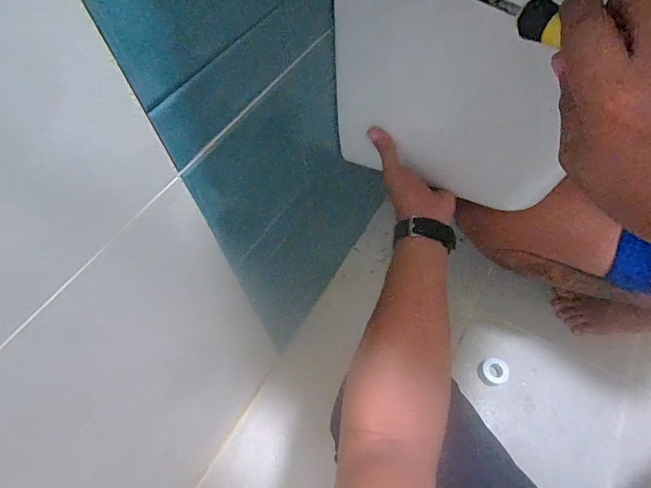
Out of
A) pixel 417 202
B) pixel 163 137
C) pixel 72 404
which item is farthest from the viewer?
pixel 72 404

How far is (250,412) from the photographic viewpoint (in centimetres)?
71.1

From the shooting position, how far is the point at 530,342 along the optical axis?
765 mm

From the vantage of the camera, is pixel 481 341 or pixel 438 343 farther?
pixel 481 341

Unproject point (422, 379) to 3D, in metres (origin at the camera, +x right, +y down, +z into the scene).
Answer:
(0.093, 0.131, 0.356)

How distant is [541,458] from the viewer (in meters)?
0.656

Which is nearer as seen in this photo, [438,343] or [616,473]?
[438,343]

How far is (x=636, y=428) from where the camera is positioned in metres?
0.685

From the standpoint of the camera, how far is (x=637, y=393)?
706mm

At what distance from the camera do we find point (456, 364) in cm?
74.2

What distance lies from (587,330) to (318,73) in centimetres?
74.5

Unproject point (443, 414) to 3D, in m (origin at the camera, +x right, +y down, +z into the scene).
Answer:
(0.112, 0.162, 0.351)

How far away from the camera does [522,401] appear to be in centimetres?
70.4

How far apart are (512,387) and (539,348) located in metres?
0.112

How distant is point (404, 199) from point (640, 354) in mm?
631

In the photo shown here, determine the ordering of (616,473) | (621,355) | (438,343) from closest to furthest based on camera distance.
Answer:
1. (438,343)
2. (616,473)
3. (621,355)

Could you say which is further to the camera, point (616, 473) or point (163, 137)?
point (616, 473)

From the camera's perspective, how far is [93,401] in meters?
0.597

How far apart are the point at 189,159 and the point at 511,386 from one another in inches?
28.22

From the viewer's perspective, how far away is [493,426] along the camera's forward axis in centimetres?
68.4

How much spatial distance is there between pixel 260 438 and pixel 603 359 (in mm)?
692

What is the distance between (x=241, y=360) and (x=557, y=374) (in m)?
0.627

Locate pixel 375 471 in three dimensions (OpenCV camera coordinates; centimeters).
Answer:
(3.8, 17.2, 28.0)
